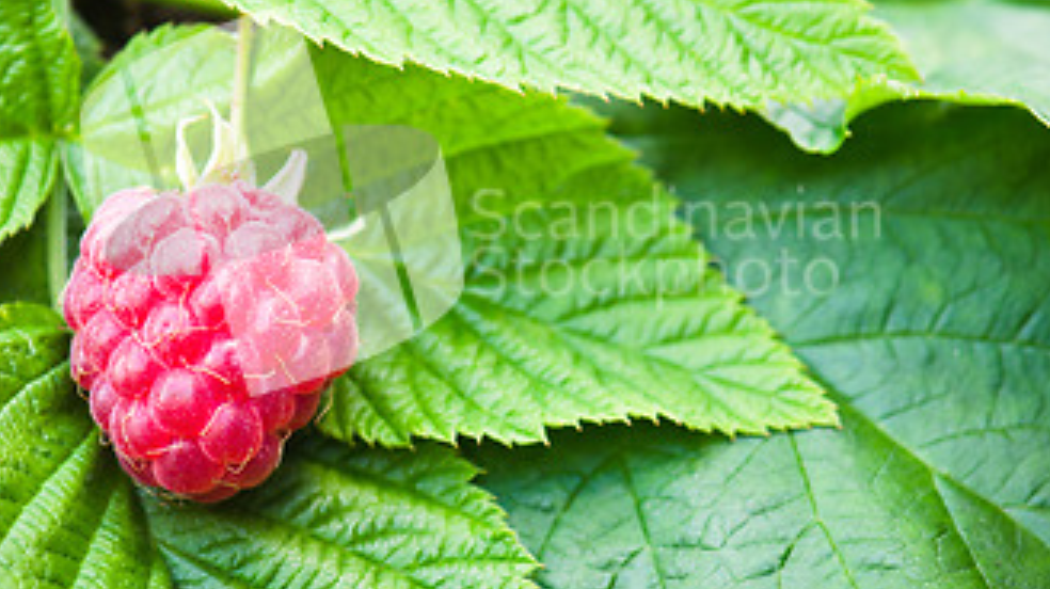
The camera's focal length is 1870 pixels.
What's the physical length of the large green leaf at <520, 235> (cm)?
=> 5.4
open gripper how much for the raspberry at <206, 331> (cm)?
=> 1.9
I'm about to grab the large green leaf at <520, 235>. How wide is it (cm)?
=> 2.6
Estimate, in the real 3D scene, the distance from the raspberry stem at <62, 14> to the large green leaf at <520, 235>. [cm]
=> 3.6
